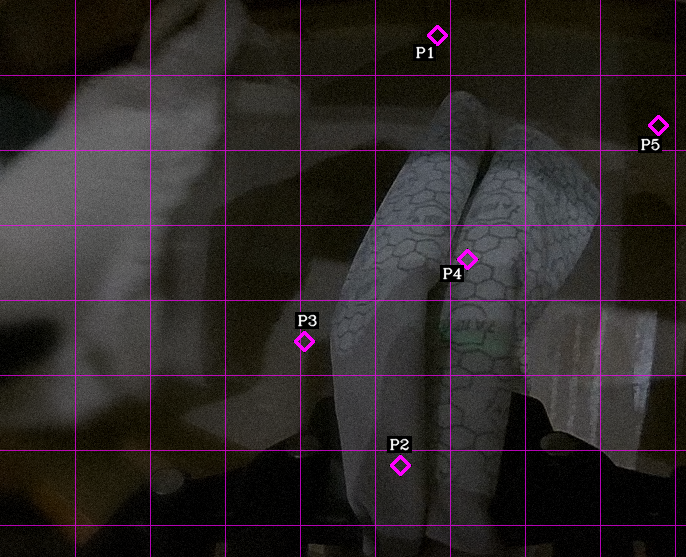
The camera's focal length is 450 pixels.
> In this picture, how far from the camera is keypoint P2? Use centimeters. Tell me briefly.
Its depth is about 8.0 cm.
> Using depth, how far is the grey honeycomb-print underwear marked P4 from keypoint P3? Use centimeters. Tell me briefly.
About 15.9 cm apart.
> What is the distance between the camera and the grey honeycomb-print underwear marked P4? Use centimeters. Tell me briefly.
Somewhere near 9.6 cm.
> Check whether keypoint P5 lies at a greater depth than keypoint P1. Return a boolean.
false
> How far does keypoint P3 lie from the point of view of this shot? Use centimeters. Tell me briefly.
Around 24.3 cm.
